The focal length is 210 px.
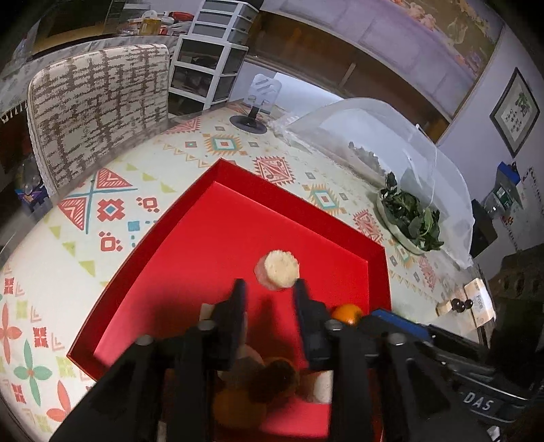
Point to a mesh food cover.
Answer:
[373,135]

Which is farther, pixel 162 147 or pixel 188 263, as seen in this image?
pixel 162 147

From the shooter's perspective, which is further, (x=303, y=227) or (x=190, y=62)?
(x=190, y=62)

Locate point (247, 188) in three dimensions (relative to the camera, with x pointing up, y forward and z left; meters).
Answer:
(0.049, 0.236, 0.027)

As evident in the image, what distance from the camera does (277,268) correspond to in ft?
0.562

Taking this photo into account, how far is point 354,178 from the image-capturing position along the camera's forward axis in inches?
17.08

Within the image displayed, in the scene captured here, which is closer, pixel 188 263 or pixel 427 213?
pixel 188 263

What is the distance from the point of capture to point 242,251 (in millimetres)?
196

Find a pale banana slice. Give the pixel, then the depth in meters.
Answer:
(278, 273), 0.170 meters

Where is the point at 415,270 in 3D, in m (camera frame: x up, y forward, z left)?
(-0.074, 0.317, -0.270)

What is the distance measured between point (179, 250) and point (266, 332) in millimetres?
101

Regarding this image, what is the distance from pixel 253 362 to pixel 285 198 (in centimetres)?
17.3

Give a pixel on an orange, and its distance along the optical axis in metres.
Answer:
(347, 313), 0.166 metres

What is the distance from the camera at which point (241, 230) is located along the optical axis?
8.30 inches

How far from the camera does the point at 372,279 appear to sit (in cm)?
23.5

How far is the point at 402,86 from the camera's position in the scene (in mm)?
963

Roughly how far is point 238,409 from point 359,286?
19.4cm

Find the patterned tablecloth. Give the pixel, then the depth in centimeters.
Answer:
(102, 211), 15.7 centimeters

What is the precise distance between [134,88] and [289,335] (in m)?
0.559

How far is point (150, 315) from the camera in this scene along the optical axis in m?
0.126

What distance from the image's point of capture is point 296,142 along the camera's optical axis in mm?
402

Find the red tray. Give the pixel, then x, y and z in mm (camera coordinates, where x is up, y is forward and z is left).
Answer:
[142, 272], at (-33, 143, 102)
